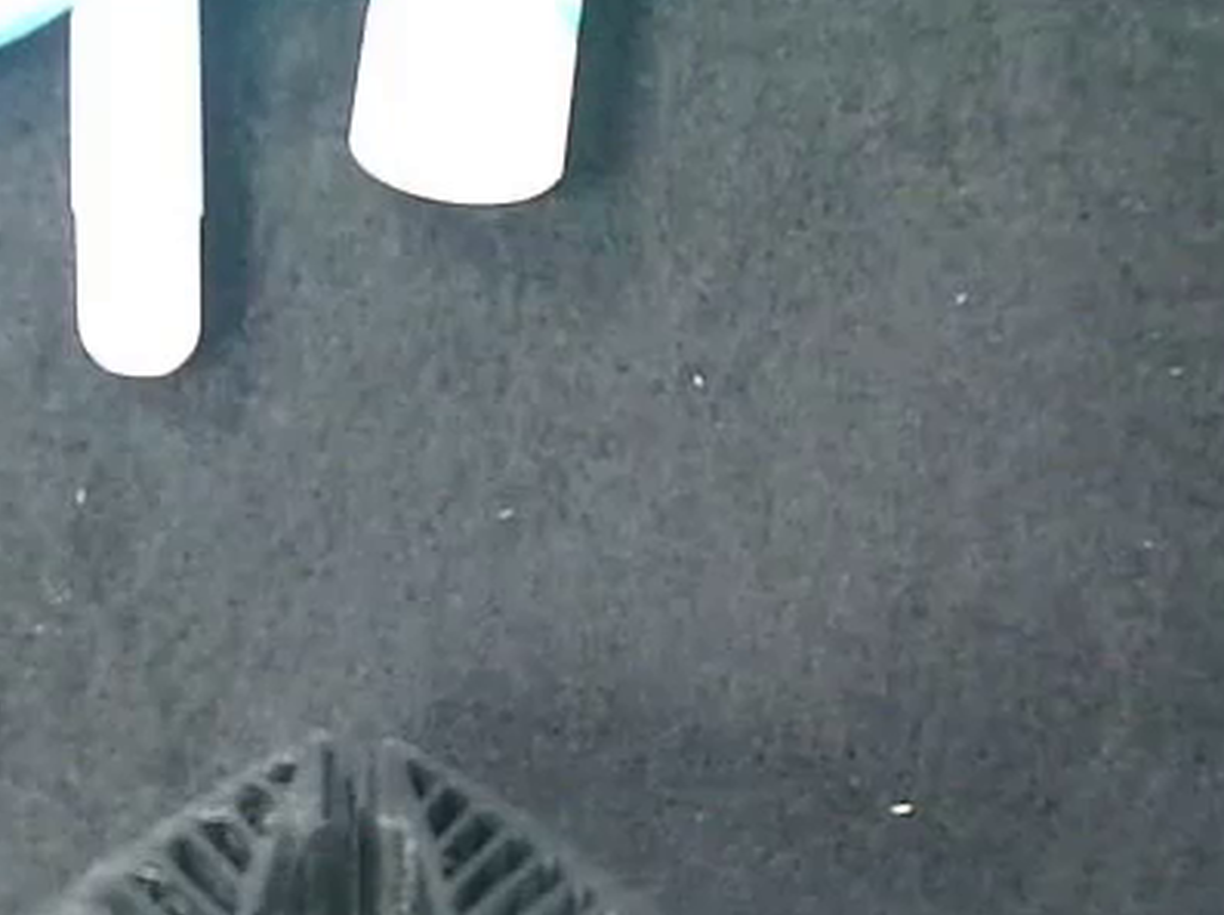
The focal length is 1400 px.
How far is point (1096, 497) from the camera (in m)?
0.154
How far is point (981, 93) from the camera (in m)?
0.154
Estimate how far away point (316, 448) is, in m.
0.160
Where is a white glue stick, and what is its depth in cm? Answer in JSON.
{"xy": [464, 44], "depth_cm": 14.1}
